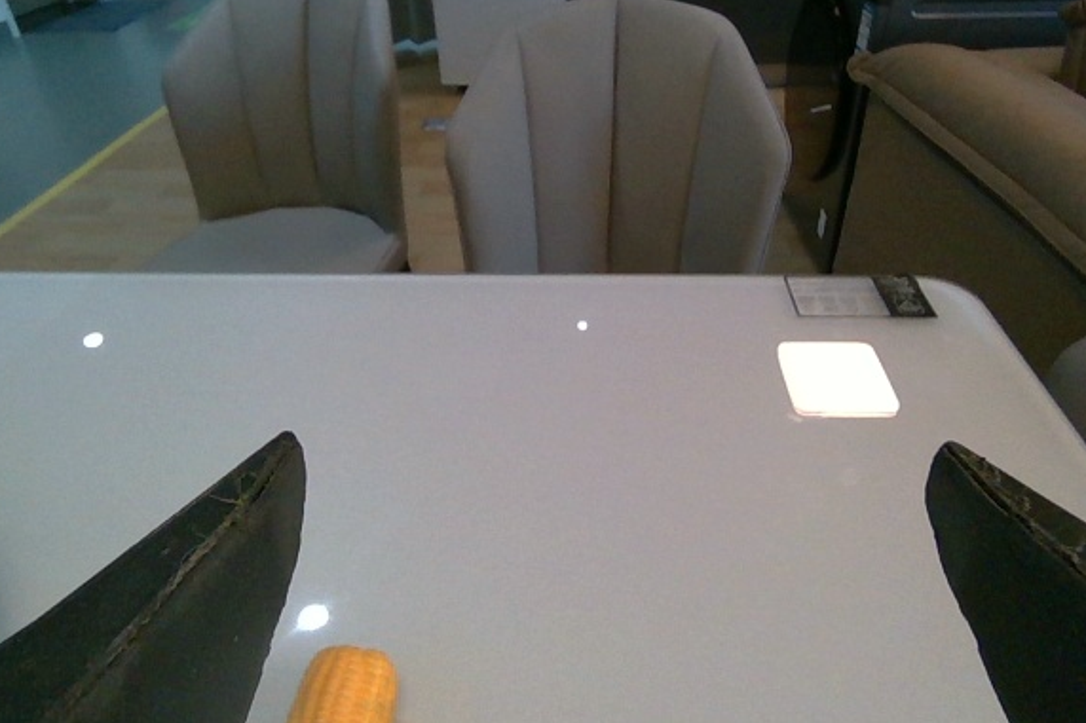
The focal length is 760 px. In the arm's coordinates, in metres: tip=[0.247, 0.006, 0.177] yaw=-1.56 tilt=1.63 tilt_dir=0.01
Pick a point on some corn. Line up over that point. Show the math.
Corn: at (338, 697)
Going straight down, the gripper lands: below the picture
Gap right in the picture ≈ -0.124 m
Gap up in the picture ≈ 0.161 m
Picture right, in the arm's axes = (cos(yaw), sin(yaw)) = (cos(-1.56), sin(-1.56)) = (0.011, -1.000)
Picture up, in the arm's axes = (-sin(yaw), cos(yaw)) = (1.000, 0.011)
Move = gap right · picture right + gap up · picture up = -0.124 · (0.011, -1.000) + 0.161 · (1.000, 0.011) = (0.160, 0.126) m
Target = tip + move = (0.247, 0.006) + (0.160, 0.126) = (0.407, 0.132) m
Distance to move = √(0.160² + 0.126²) = 0.204 m
Lined up before moving (within 0.02 m)? 0.204 ≥ 0.02, so no
